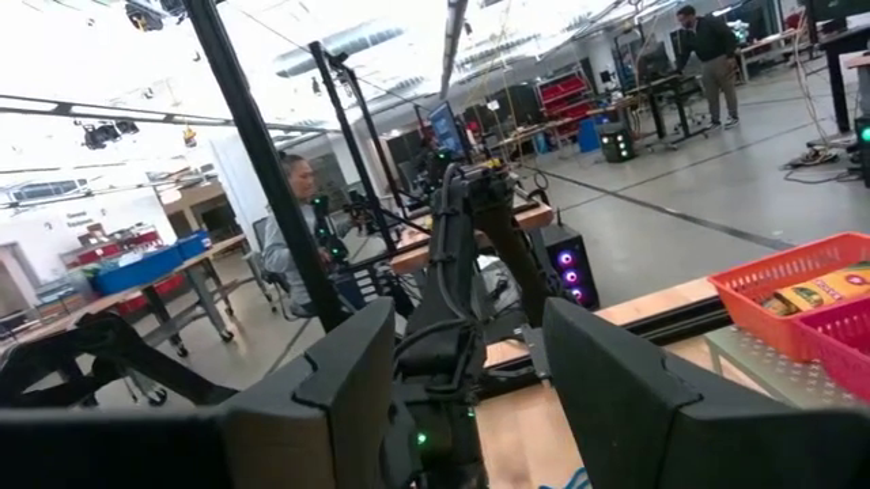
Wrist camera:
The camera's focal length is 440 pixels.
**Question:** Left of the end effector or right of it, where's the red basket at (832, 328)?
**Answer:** right

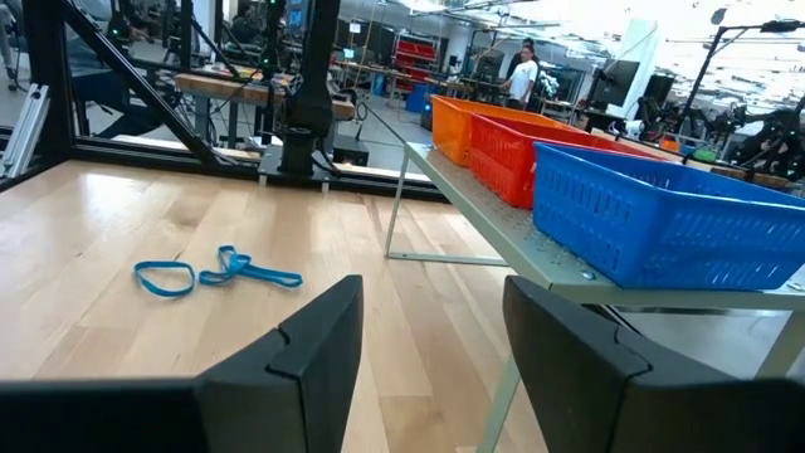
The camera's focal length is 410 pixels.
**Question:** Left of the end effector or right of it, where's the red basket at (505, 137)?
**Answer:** right

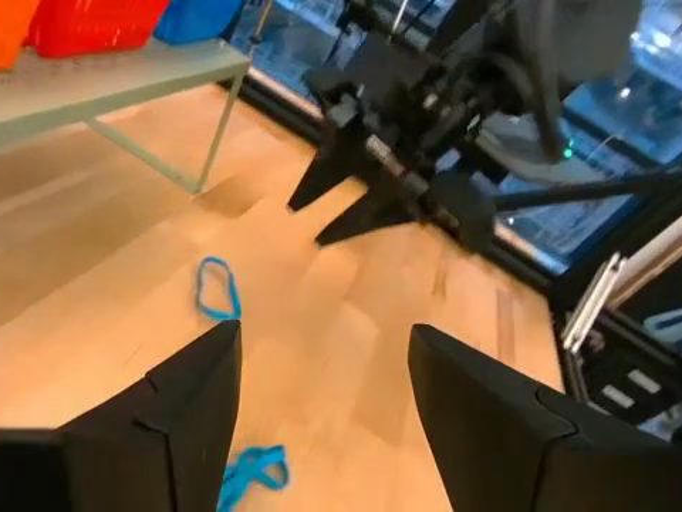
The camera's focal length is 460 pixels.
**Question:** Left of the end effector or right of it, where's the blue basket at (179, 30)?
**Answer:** left

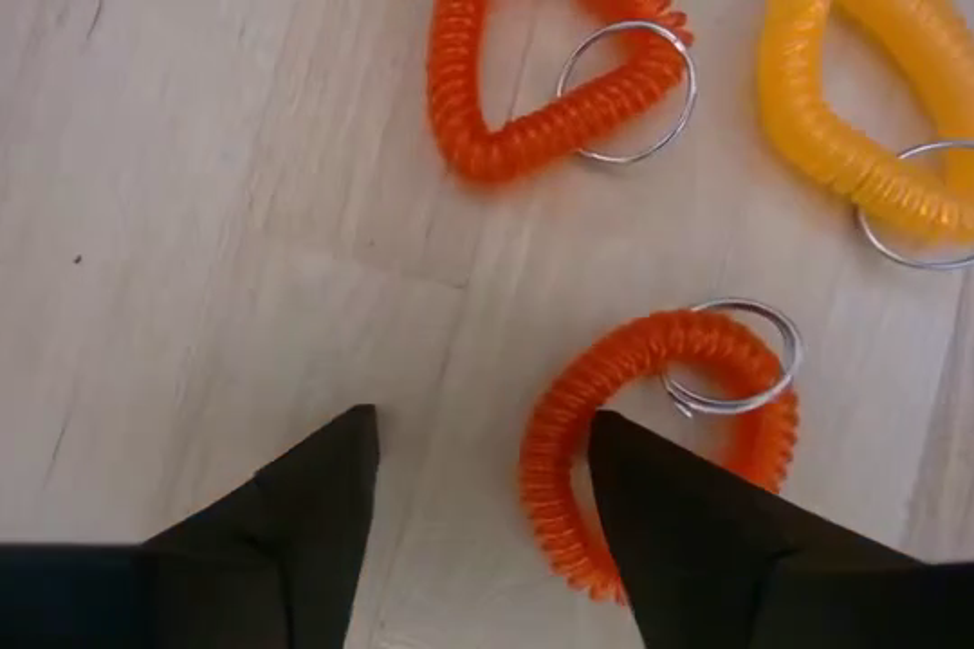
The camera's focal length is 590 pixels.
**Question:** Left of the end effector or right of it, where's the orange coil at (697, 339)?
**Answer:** right

